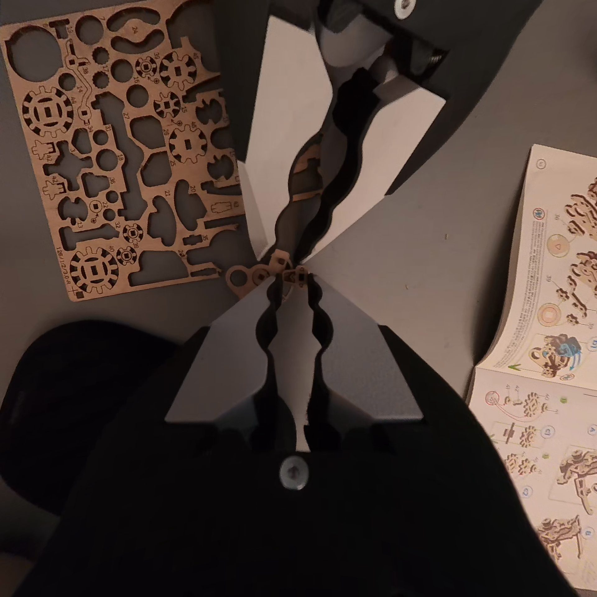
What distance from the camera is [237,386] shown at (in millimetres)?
72

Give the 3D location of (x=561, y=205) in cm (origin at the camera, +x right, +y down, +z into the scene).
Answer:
(17.0, -6.0, 16.2)

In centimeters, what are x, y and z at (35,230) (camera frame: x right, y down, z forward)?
(-16.8, -4.4, 16.1)

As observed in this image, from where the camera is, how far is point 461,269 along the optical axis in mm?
169

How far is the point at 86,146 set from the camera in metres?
0.157

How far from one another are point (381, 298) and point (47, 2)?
0.890ft

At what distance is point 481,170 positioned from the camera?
163 mm

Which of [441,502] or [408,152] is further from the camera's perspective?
[408,152]

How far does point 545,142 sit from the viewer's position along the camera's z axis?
6.39 inches

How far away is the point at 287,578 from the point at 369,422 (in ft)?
0.111

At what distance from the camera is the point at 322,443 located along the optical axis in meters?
0.177

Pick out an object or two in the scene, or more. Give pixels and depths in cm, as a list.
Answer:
- punched-out wooden part sheet (113,155): 15.8 cm
- open instruction booklet (549,323): 15.8 cm

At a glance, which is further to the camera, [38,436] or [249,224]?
[38,436]

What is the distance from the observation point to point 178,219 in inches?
6.27

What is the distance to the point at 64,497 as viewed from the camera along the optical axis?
0.155 metres

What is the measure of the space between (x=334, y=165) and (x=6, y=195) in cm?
20.9

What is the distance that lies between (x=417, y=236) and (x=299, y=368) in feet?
0.391

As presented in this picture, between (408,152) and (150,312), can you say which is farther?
(150,312)
